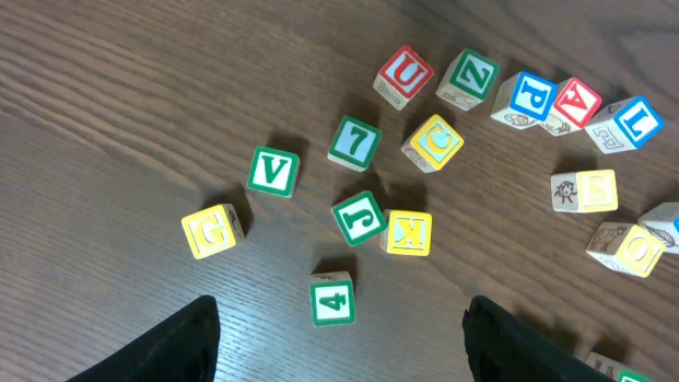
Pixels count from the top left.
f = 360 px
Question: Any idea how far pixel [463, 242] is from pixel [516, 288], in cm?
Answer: 5.8 centimeters

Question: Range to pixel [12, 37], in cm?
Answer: 26.7 centimeters

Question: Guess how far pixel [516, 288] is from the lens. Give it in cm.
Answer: 28.4 centimeters

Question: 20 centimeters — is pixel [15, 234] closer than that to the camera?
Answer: No

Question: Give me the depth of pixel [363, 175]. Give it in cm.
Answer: 28.0 centimeters

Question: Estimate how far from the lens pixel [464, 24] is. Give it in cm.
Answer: 28.8 centimeters

